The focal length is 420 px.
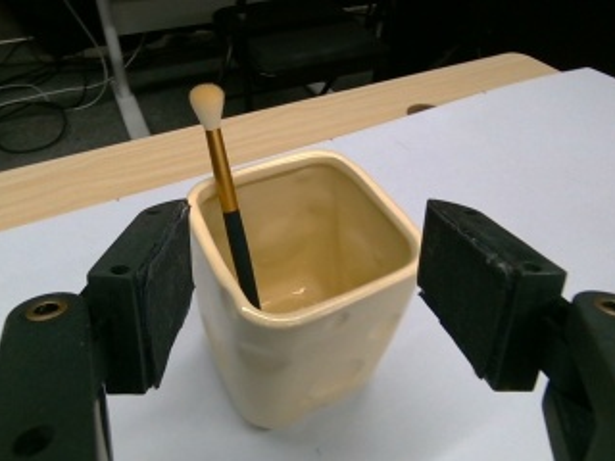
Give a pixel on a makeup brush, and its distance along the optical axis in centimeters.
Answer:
(225,196), 17.0 centimeters

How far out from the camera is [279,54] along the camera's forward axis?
3.283ft

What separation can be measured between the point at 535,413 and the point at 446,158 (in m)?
0.23

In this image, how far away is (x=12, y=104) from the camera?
1450 millimetres

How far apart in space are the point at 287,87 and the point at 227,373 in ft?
3.10

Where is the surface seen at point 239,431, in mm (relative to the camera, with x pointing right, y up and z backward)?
(-35, -104, -213)

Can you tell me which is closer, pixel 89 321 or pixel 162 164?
pixel 89 321

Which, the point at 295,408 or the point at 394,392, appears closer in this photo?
the point at 295,408

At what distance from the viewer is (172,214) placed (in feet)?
0.31

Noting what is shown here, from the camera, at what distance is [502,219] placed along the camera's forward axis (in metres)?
0.34

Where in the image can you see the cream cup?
(302,296)

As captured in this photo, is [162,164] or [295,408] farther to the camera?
[162,164]

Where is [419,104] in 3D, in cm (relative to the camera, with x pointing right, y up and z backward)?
(12.9, 14.6, -49.2)

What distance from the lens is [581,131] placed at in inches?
17.33

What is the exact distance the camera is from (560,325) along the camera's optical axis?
7.7 cm

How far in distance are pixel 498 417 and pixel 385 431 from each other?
64 millimetres

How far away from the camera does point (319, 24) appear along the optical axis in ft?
3.74

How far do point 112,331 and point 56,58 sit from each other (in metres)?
1.98

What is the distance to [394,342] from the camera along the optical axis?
257mm
